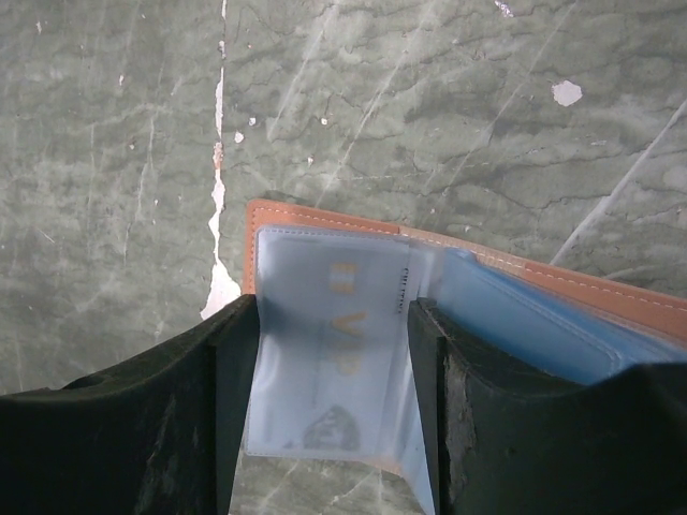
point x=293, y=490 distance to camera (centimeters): 20
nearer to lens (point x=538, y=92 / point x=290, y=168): point x=538, y=92
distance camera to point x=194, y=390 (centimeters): 9
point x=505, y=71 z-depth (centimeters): 12
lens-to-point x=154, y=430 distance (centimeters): 7
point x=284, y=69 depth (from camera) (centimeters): 15
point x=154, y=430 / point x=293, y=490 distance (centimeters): 16
